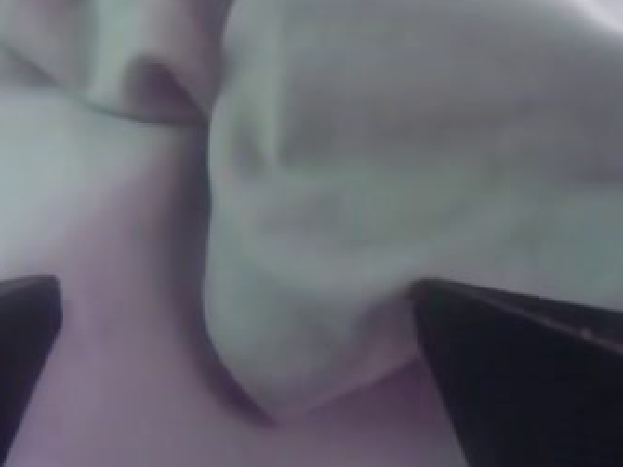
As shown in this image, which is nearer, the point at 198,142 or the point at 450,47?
the point at 450,47

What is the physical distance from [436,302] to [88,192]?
0.257ft

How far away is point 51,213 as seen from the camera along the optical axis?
134 millimetres

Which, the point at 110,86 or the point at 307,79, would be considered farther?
the point at 110,86

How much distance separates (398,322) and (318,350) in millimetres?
16

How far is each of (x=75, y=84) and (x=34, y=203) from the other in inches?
1.19

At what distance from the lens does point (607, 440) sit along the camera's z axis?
2.60 inches

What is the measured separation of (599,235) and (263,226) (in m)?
0.063

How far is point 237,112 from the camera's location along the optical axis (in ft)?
0.401

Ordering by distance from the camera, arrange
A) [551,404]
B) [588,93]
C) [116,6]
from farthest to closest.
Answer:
[116,6], [588,93], [551,404]

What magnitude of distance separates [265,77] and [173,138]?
0.033 meters

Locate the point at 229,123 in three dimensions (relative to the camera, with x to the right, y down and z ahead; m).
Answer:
(-0.016, -0.021, 0.123)

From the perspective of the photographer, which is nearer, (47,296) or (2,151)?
(47,296)

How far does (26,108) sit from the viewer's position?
5.78 inches

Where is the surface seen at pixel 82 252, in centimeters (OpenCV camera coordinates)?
(-5.0, 0.5, 13.6)

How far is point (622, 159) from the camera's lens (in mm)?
107

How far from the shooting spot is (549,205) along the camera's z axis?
11.3 cm

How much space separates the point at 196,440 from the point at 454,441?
0.062 m

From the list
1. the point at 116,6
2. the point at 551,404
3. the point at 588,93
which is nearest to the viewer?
the point at 551,404

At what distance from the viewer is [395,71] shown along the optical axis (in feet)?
0.358

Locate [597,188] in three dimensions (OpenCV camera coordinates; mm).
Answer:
(53, -7, 110)

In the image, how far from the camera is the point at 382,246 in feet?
0.383

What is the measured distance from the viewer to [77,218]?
13.5cm
